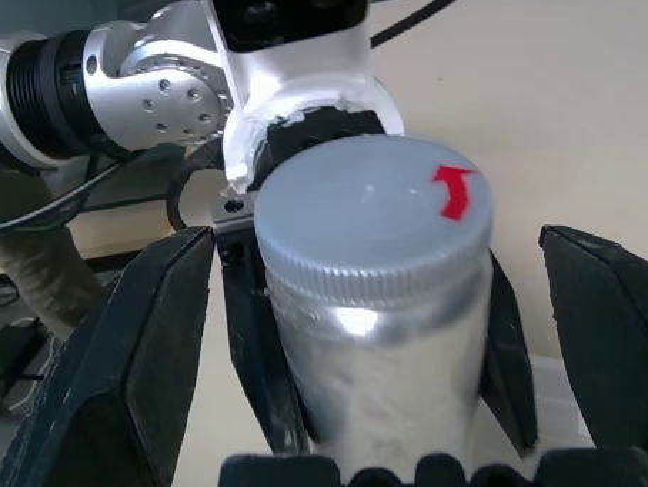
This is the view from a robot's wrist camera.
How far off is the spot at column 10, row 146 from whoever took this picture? Roughly 261 millimeters
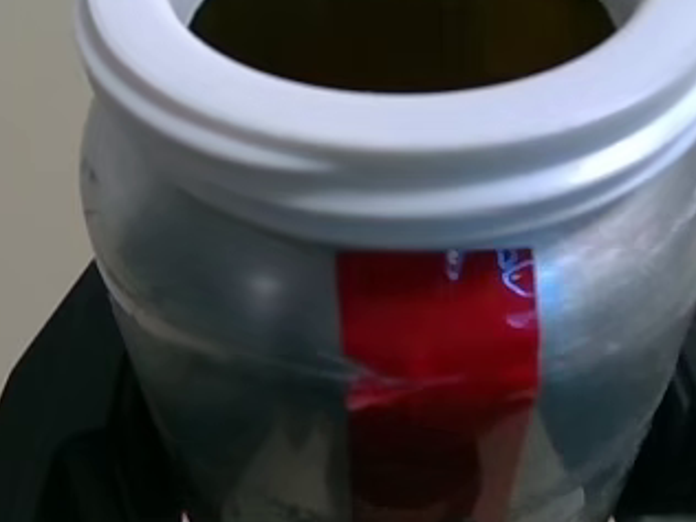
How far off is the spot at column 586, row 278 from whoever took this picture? Roughly 66 millimeters
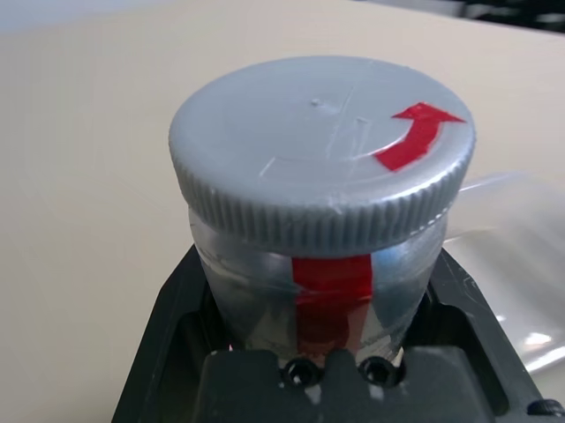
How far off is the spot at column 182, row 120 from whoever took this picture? Roughly 68 millimeters
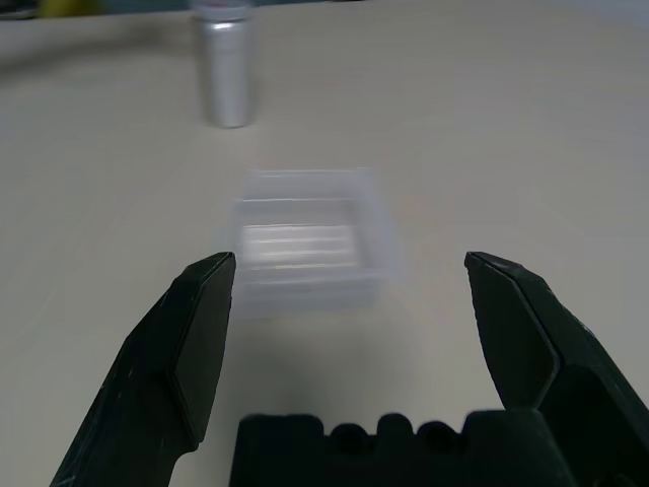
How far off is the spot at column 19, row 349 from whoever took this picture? Roughly 225 millimeters
